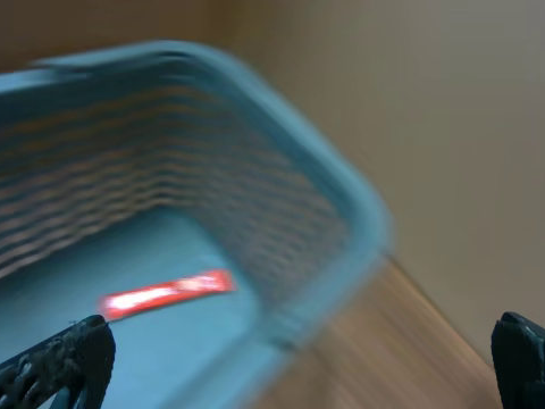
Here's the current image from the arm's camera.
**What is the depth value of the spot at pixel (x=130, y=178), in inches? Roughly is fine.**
18 inches.

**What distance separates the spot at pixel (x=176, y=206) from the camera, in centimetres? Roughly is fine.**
55 centimetres.

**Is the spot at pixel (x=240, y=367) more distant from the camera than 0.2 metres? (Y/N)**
Y.

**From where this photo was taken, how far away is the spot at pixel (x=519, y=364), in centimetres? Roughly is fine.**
8 centimetres.

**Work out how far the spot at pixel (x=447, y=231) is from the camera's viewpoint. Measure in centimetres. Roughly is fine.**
56 centimetres.

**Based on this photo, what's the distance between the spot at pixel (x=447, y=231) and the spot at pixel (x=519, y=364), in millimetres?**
538 millimetres.

